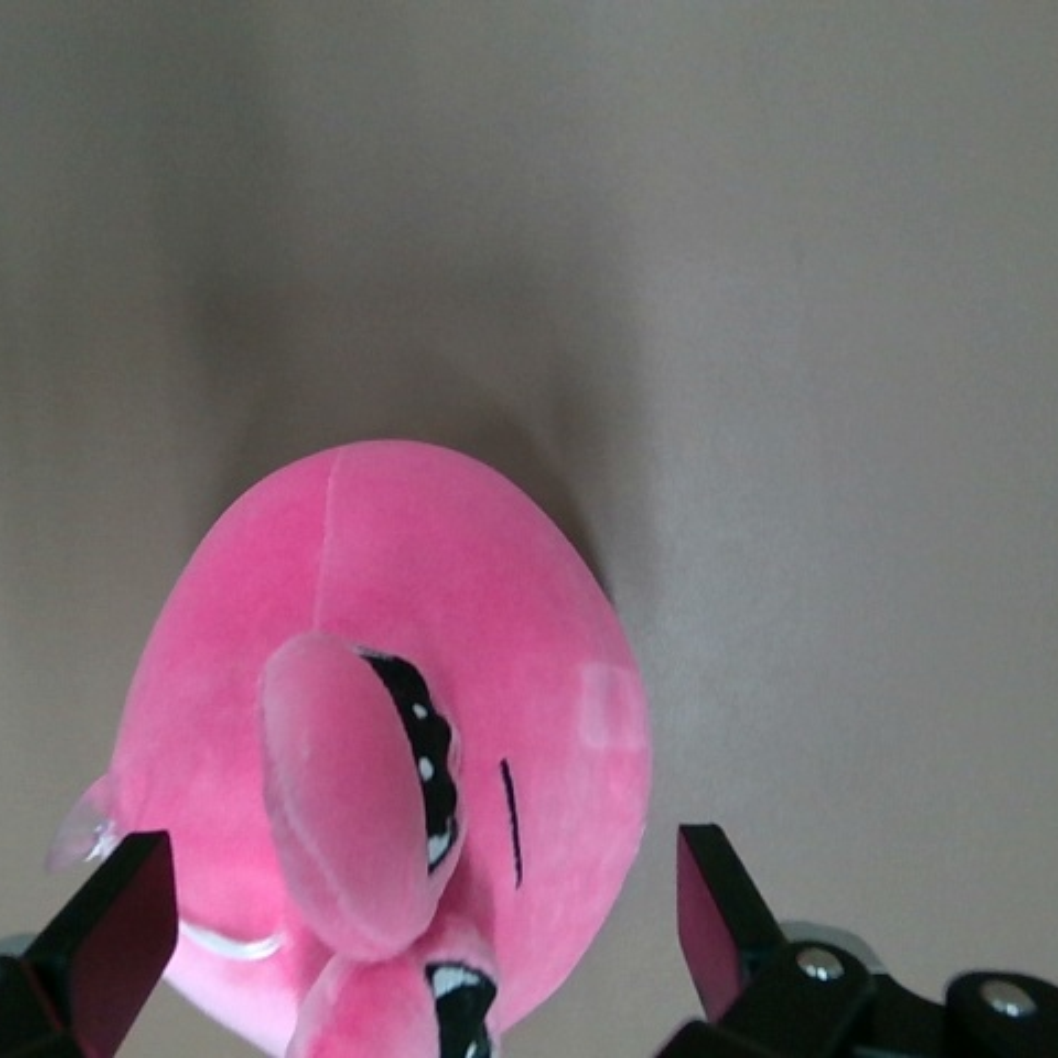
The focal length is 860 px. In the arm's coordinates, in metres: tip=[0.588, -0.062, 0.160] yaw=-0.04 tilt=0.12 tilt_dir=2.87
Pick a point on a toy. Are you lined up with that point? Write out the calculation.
Toy: at (380, 728)
Spot straight below the gripper: (427, 843)
Error right in the picture ≈ -0.009 m
Error up in the picture ≈ 0.023 m
Picture right, in the arm's axes = (cos(yaw), sin(yaw)) = (cos(-0.04), sin(-0.04)) = (0.999, -0.040)
Picture up, in the arm's axes = (-sin(yaw), cos(yaw)) = (0.040, 0.999)
Move = error right × picture right + error up × picture up = -0.009 × (0.999, -0.040) + 0.023 × (0.040, 0.999) = (-0.008, 0.023) m
Goal = tip + move = (0.588, -0.062) + (-0.008, 0.023) = (0.580, -0.039) m
Length of the move = √((-0.008)² + 0.023²) = 0.024 m
Lined up (within 0.02 m)? 0.024 ≥ 0.02, so no
